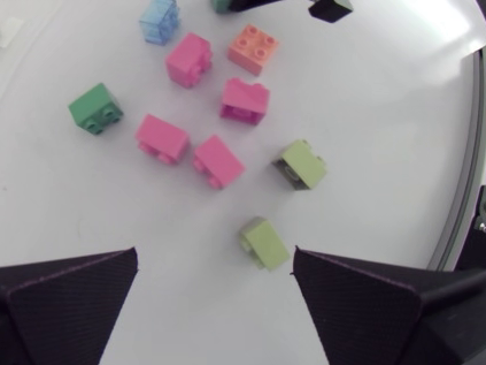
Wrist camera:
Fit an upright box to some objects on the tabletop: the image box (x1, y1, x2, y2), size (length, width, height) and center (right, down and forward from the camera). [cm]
- pink toy brick: [221, 78, 270, 124]; [3.1, 2.2, 3.1]; [0.1, -5.9, 18.8] cm
- pink toy brick: [165, 33, 213, 89]; [3.5, 2.6, 3.1]; [-3.8, -9.1, 18.4] cm
- orange toy brick: [227, 24, 278, 75]; [3.3, 3.1, 2.4]; [1.0, -10.8, 19.6] cm

